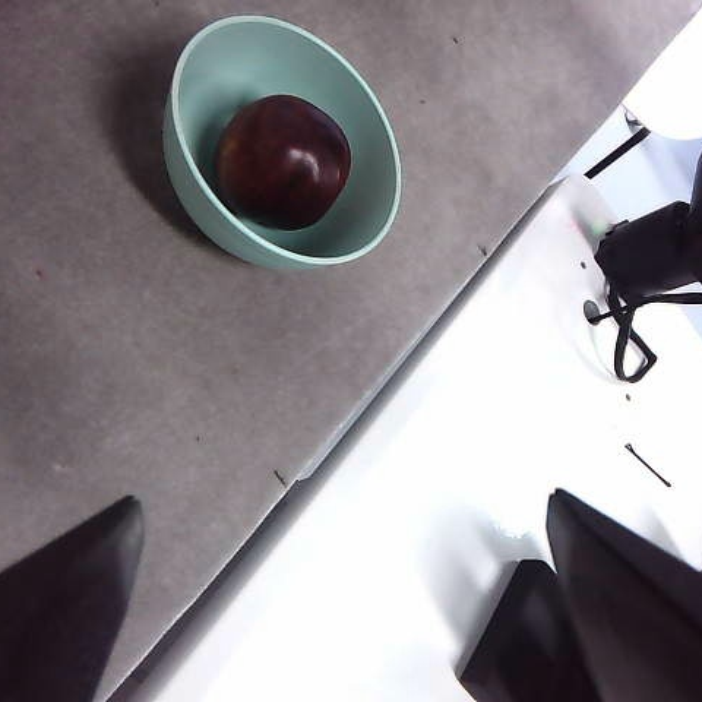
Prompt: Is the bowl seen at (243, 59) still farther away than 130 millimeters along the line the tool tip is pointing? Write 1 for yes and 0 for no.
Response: 1

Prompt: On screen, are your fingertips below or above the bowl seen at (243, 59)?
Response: below

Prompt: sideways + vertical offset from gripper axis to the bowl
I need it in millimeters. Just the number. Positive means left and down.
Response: [+52, -91]

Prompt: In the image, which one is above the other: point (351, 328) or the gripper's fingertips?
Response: point (351, 328)

